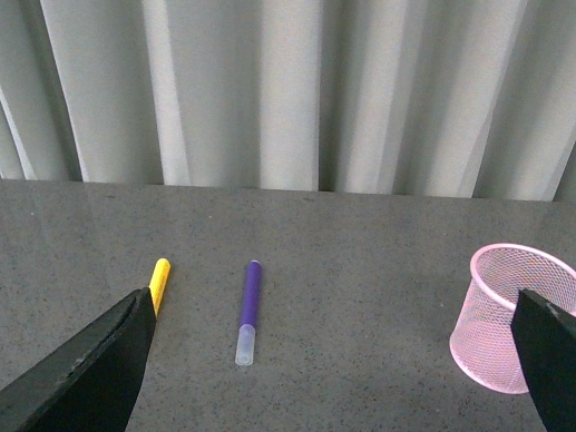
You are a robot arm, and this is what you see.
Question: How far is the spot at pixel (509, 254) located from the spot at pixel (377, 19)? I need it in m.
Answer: 0.324 meters

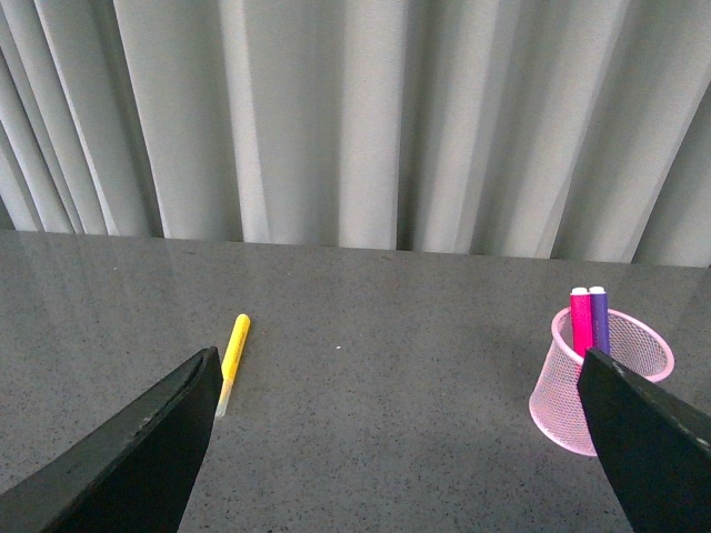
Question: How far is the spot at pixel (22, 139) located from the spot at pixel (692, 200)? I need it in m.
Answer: 0.934 meters

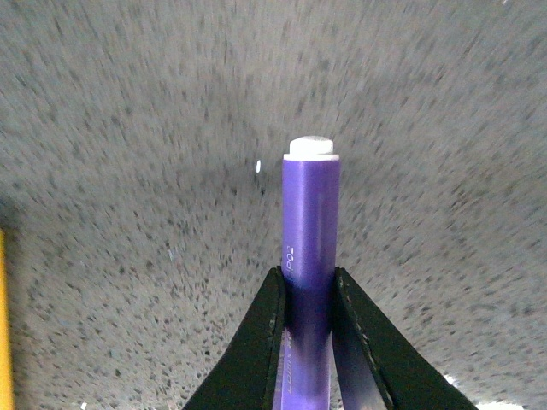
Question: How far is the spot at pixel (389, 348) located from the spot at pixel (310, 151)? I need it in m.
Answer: 0.048 meters

